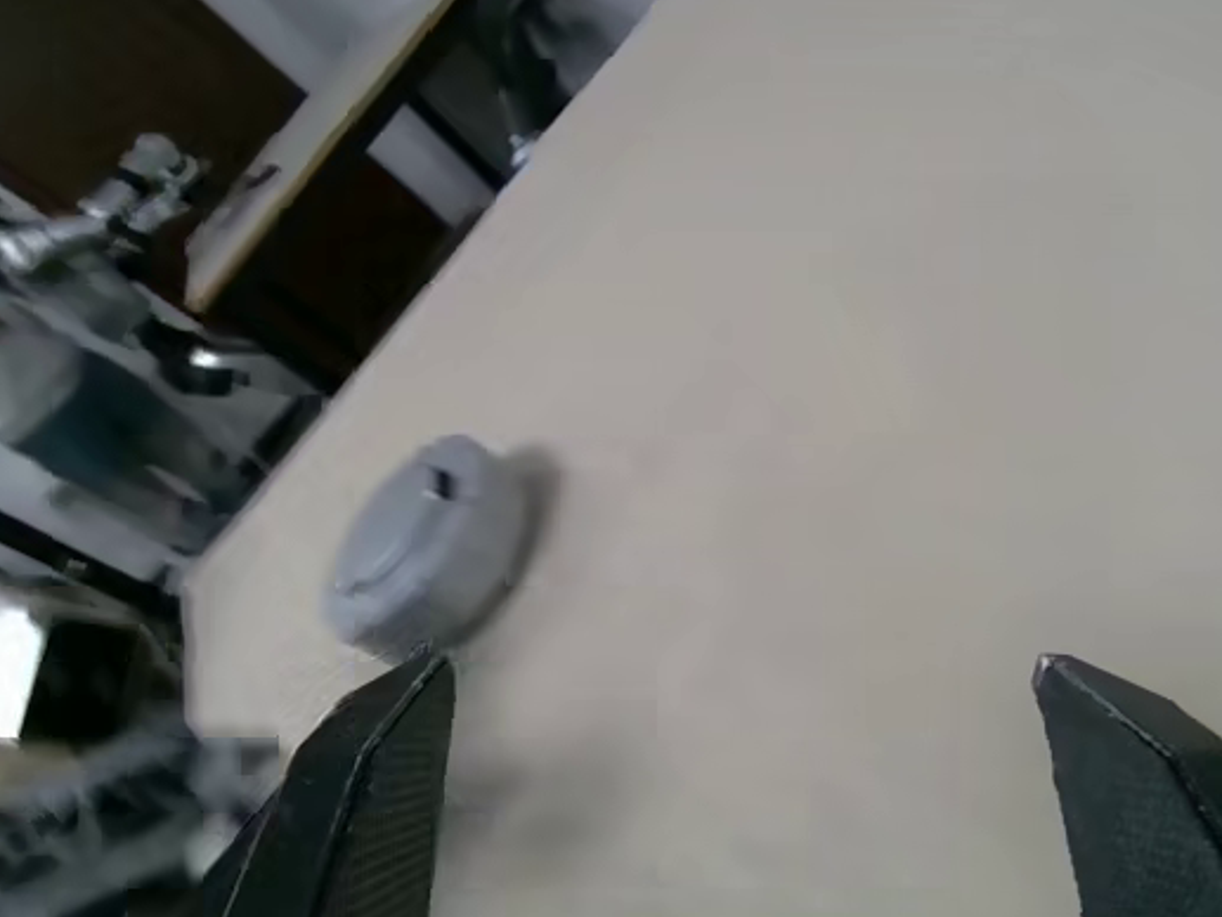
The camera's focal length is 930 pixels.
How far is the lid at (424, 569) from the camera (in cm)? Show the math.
Actual size ≈ 8.7 cm
Edges: (381, 657), (486, 448)
Size in the image = √((486 - 381)² + (657 - 448)²) = 234 px
Distance from the camera = focal length × actual size / size in the image = 930 × 8.7 / 234 = 34.6 cm
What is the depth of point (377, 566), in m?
0.338
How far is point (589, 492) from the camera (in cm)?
32.2
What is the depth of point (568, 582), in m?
0.303
